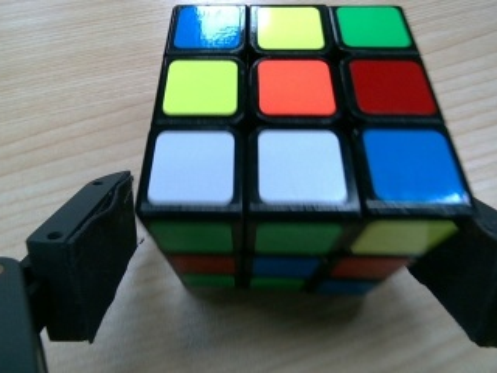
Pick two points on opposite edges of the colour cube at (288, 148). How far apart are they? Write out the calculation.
True size ≈ 5.2 cm
Opposite edges: (147, 147), (454, 151)
Size in the image = √((454 - 147)² + (151 - 147)²) = 307 px
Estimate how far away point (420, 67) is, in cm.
6.9
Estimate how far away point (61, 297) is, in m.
0.065
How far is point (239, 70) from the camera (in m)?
0.061
